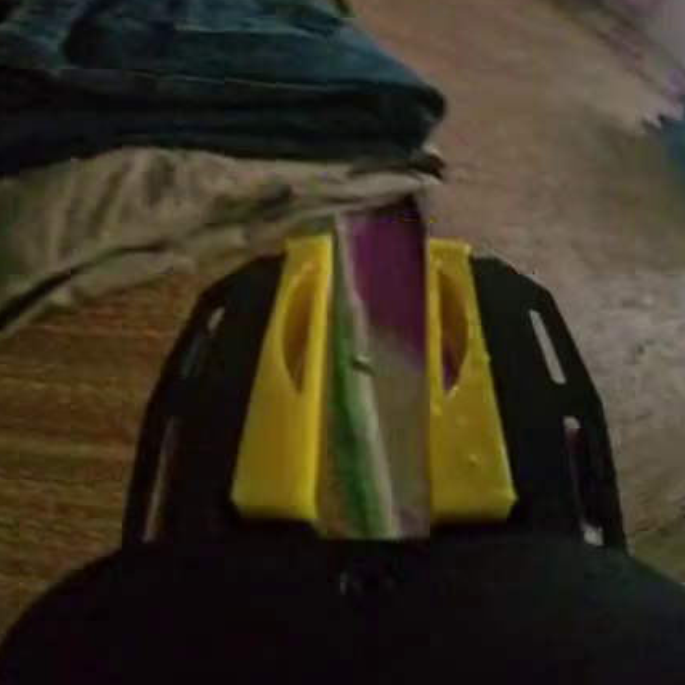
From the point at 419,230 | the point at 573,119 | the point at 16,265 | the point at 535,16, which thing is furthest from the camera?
the point at 535,16

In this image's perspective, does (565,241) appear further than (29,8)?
Yes

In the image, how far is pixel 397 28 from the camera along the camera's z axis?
750 millimetres

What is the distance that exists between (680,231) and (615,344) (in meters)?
0.381

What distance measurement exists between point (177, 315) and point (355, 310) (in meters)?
0.151

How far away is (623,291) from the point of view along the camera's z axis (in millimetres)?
507

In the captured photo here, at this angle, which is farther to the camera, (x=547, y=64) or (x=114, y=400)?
(x=547, y=64)

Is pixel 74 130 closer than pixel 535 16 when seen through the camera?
Yes

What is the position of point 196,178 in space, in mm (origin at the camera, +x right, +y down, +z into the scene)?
(-114, -120, 322)

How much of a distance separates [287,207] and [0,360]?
269mm

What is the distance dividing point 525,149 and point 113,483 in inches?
26.58

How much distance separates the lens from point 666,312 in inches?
20.14

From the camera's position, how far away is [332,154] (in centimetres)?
40.5

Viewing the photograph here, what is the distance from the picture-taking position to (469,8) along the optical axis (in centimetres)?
95.5

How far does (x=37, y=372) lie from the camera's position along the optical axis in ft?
0.955

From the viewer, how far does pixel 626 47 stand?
1.277 metres

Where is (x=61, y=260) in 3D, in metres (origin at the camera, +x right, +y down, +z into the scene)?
(-0.194, -0.047, 0.278)

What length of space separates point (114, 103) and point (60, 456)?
0.855 ft

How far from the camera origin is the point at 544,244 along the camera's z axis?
20.09 inches

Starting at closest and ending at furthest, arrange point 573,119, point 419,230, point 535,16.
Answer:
point 419,230
point 573,119
point 535,16

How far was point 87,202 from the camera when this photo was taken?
0.951ft

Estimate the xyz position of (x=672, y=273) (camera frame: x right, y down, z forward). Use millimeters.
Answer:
(492, -81, 559)

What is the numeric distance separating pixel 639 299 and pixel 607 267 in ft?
0.200
